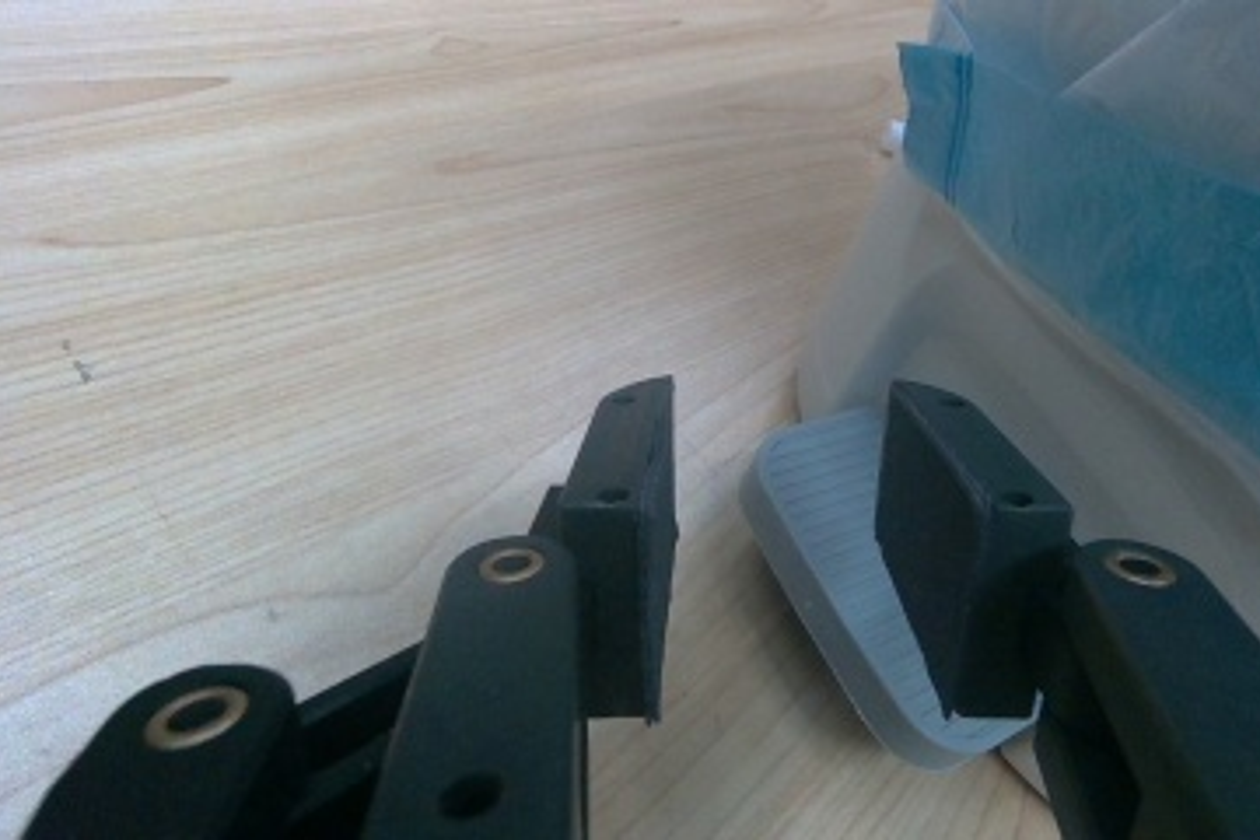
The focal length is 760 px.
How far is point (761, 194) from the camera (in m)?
0.255
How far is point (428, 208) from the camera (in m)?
0.204
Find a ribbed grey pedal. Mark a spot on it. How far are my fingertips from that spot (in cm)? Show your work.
Where the fingertips would meet: at (775, 471), depth ≈ 11.4 cm
Ribbed grey pedal: at (817, 467), depth ≈ 14.6 cm
Forward = object depth - fingertip depth = 14.6 - 11.4 = 3.2 cm
Right of the fingertips ≈ 1.1 cm
Down from the fingertips ≈ 0.1 cm
Total distance = √(forward² + right² + down²) = √(3.2² + 1.1² + 0.1²) = 3.4 cm
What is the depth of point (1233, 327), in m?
0.086
